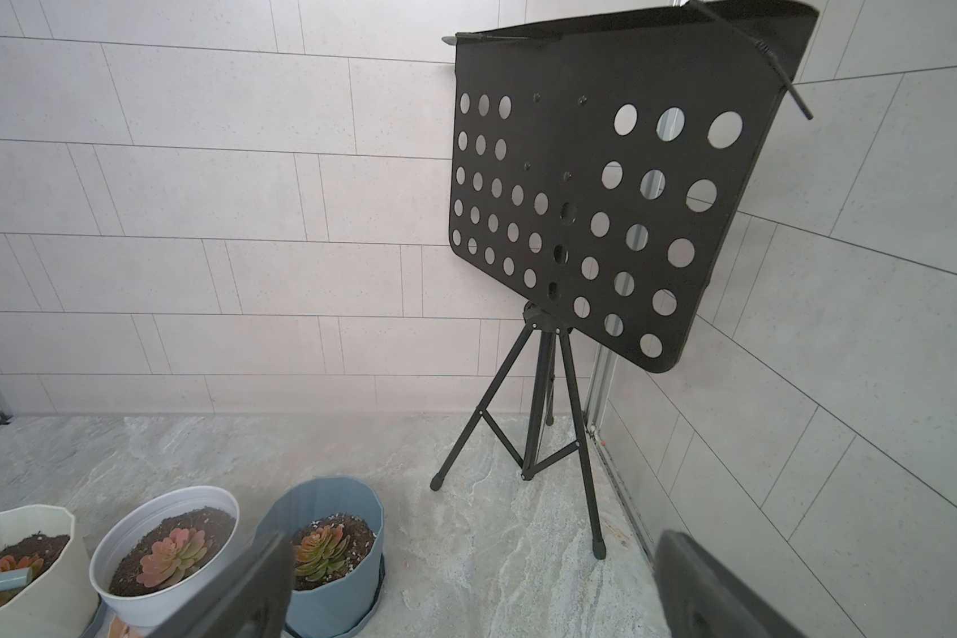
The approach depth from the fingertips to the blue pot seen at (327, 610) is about 17 centimetres.
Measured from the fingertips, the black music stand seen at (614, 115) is 37 centimetres away.
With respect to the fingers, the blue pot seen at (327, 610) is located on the left.
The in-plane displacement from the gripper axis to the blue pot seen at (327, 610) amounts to 15 centimetres left and 33 centimetres down.
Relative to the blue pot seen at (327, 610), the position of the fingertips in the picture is higher.
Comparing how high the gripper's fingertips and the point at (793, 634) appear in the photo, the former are higher.
